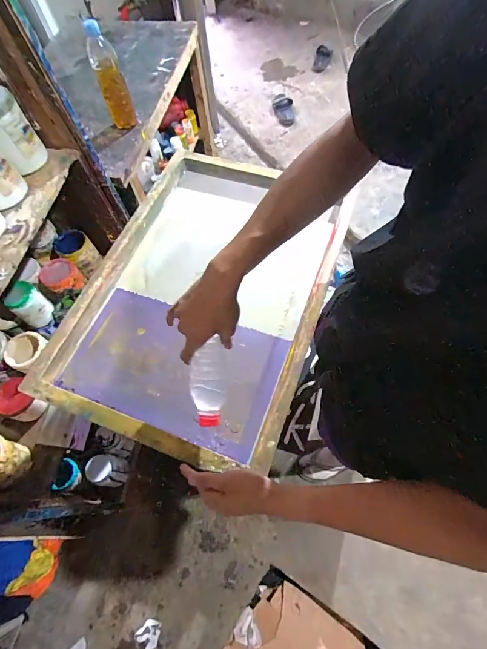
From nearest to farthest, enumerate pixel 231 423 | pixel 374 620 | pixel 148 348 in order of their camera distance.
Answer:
pixel 231 423 → pixel 148 348 → pixel 374 620

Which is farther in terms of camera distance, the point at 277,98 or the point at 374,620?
the point at 277,98

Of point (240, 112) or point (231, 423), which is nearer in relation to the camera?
point (231, 423)

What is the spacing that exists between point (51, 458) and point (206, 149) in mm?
1502

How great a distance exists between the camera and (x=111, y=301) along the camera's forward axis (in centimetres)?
71.3

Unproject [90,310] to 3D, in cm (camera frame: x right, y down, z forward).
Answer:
(-31.0, -2.8, 68.3)

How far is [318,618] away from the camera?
3.922ft

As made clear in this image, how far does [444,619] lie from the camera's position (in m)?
1.088

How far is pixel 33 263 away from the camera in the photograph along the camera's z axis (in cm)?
112.3

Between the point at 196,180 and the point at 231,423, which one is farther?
the point at 196,180

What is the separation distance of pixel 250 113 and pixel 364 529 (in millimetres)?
2630

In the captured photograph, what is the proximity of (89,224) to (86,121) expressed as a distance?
1.071 ft

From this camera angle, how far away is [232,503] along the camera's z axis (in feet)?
1.434

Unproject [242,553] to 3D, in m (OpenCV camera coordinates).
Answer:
(-0.003, 0.841, 1.235)

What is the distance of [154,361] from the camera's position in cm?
65.3

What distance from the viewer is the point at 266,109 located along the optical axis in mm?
2388

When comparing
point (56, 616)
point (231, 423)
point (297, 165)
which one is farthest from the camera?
point (56, 616)

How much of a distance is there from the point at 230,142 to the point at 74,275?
5.625 ft

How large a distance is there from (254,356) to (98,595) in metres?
1.346

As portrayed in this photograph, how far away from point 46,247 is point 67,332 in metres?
0.574

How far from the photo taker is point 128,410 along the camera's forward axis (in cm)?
60.3

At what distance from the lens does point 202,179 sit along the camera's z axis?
2.760 ft

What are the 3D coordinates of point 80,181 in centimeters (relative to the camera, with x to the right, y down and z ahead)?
(-41.5, -36.3, 85.6)
